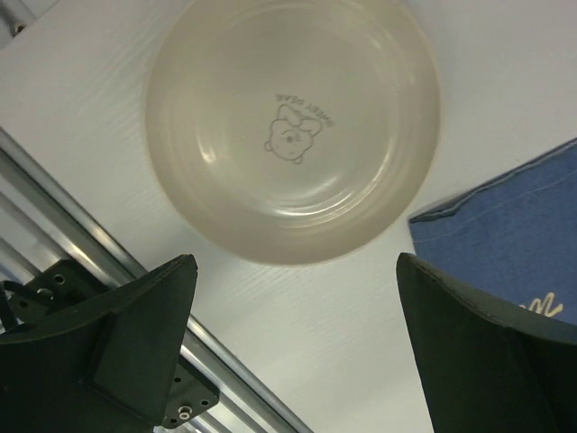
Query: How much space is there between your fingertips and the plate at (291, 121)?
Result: 13.4 cm, roughly.
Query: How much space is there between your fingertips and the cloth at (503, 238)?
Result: 23.7 cm, roughly.
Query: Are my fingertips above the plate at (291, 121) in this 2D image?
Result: No.
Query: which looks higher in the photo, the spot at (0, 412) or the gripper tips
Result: In the photo, the gripper tips appear higher than the spot at (0, 412).
